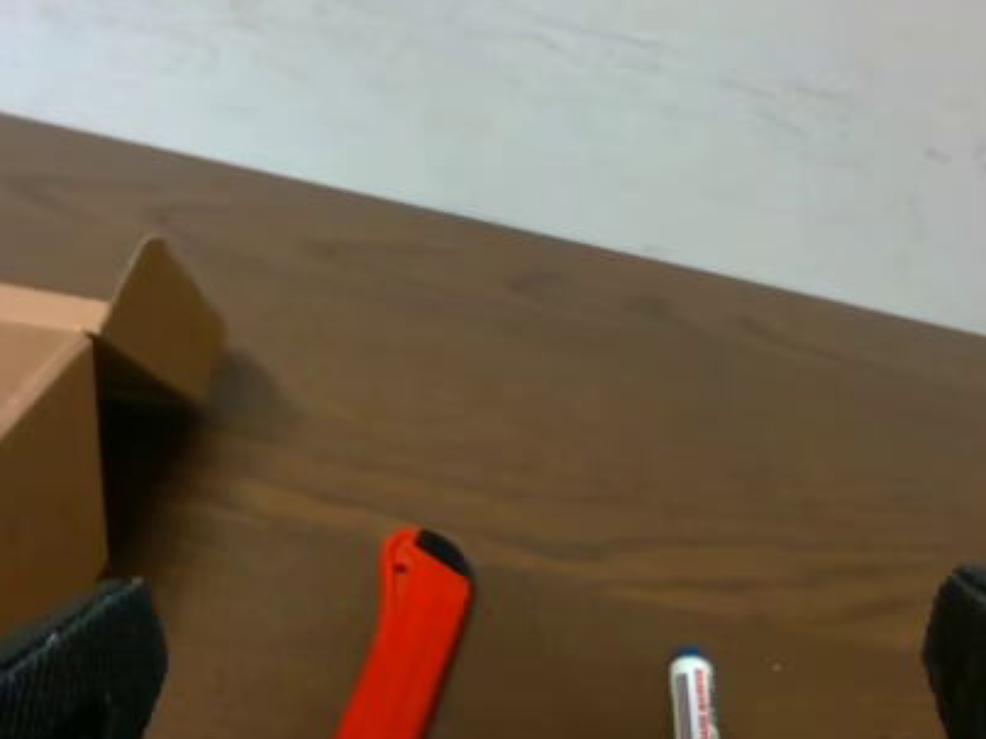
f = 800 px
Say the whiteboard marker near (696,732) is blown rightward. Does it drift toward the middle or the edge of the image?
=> the edge
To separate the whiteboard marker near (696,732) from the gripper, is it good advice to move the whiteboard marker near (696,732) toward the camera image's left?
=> no
